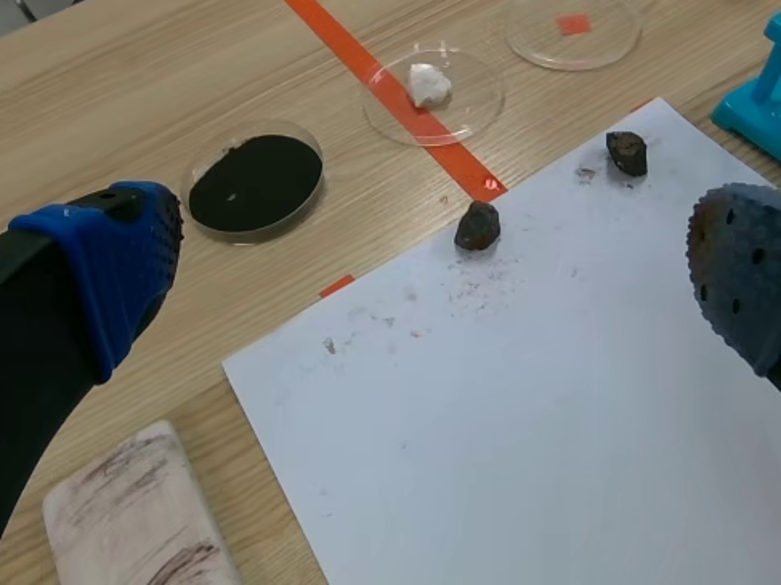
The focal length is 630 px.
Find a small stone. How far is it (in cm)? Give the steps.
Location: (478, 231)
Edges: (473, 251), (484, 204)
Apparent size = √((484 - 473)² + (251 - 204)²) = 48 px
Real size ≈ 2.5 cm
Depth = focal length · real size / apparent size = 630 · 2.5 / 48 = 32.8 cm
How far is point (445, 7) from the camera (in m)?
0.475
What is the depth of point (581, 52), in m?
0.425
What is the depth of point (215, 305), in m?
0.344
